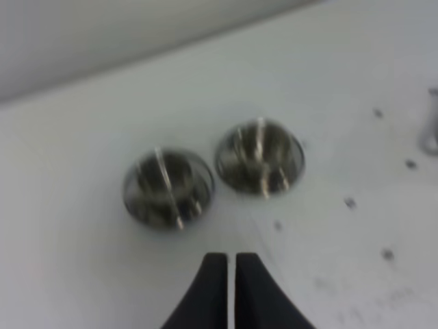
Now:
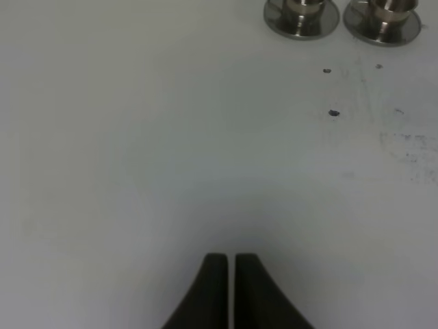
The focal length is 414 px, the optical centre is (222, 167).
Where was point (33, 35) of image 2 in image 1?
out of view
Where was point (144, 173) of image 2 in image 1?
out of view
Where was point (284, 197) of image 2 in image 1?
out of view
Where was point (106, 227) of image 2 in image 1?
out of view
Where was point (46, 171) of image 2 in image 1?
out of view
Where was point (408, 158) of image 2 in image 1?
out of view
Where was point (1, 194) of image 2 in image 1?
out of view
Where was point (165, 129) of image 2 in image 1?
out of view
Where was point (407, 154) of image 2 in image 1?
out of view
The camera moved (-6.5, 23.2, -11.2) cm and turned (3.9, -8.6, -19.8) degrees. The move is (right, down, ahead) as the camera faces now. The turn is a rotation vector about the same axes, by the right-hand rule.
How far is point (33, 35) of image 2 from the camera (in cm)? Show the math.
Match in image 1: out of view, so can't triangulate
Estimated depth ≈ 45.9 cm
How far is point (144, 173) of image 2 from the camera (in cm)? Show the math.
Match in image 1: out of view, so can't triangulate
Estimated depth ≈ 36.2 cm
